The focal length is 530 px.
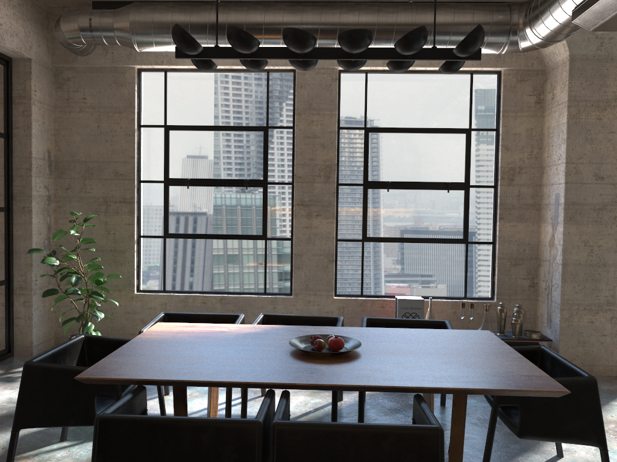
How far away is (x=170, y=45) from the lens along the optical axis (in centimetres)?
530

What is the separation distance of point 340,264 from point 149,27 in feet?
10.3

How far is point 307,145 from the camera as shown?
232 inches

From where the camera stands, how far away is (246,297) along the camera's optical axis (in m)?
5.99

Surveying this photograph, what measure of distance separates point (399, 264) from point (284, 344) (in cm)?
291

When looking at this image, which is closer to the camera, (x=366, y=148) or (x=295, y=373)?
(x=295, y=373)

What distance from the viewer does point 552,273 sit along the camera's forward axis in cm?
549

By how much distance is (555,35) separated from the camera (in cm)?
474

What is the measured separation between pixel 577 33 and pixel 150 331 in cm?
469

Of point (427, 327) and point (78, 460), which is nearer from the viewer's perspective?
point (78, 460)

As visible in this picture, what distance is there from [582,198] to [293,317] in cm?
312

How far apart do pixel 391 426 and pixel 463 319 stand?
400cm

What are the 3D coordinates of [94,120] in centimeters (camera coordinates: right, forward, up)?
(-239, 597, 124)

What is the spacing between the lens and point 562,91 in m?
5.33

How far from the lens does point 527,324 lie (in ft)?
19.3

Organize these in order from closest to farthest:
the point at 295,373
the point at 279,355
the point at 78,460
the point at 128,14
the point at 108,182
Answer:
the point at 295,373 < the point at 279,355 < the point at 78,460 < the point at 128,14 < the point at 108,182

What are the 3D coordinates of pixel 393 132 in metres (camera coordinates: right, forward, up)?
(0.94, 5.91, 1.09)

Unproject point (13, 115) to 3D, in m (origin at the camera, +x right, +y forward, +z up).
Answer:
(-3.07, 5.56, 1.21)

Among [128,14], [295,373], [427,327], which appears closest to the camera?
[295,373]

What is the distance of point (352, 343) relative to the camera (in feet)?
10.7

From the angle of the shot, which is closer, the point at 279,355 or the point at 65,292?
the point at 279,355

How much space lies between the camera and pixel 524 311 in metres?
5.47

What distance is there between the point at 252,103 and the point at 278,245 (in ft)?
5.33
